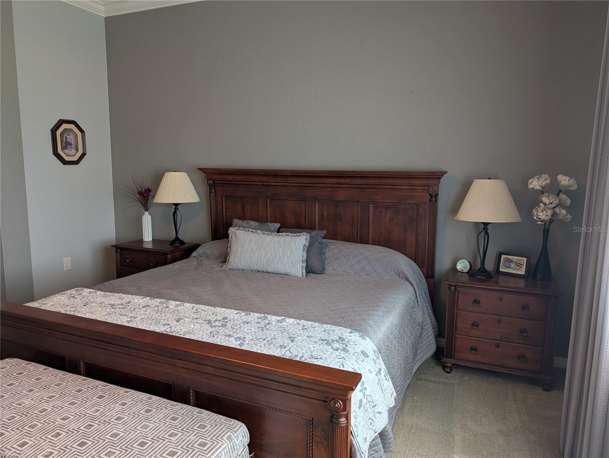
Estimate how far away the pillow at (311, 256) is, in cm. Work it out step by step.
Opposite edges: (279, 231), (326, 231)
Actual span ≈ 33.6 cm
Apparent span = 326 - 279 = 47 px
Focal length ≈ 420 px
Depth = focal length · actual span / apparent span = 420 · 33.6 / 47 = 300.3 cm
